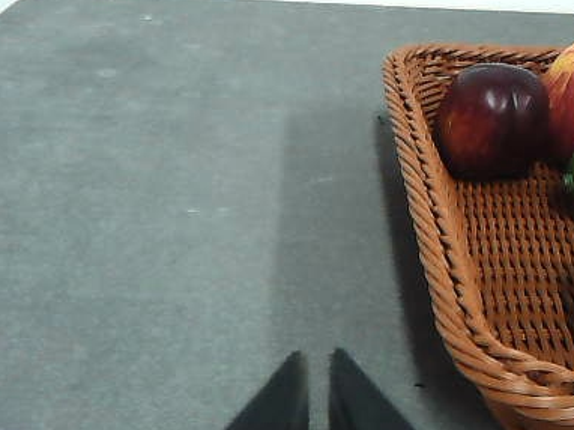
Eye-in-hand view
1. If you stood beside the camera facing the same way as the lens, which side is the dark purple fruit at pixel (492, 119) on, right or left? Answer in JSON.
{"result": "right"}
2. Would the part of the woven basket at pixel (489, 364) be in the half of this photo touching the neighbouring image if the neighbour went on the left? Answer in JSON.
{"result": "no"}
3. If the robot shifts sideways to the camera's right, does it go away from or toward the woven basket at pixel (489, 364)? Answer in JSON.
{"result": "toward"}
